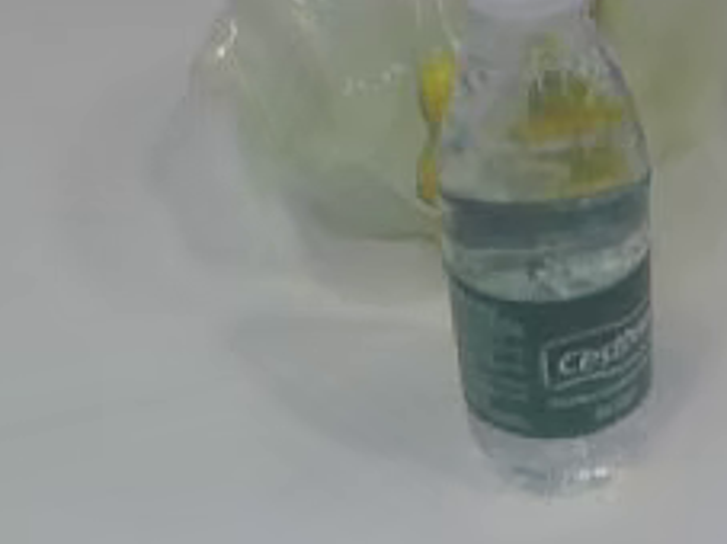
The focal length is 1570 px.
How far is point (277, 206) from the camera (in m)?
0.570
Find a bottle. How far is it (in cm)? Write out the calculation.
Location: (546, 155)
Edges: (443, 198), (648, 194)
Apparent span = sqrt((648 - 443)**2 + (198 - 194)**2) = 205 px
True span ~ 5.0 cm
Depth = focal length * true span / apparent span = 1570 * 5.0 / 205 = 38.3 cm
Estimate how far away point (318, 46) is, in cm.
56.7
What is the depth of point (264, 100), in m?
0.549
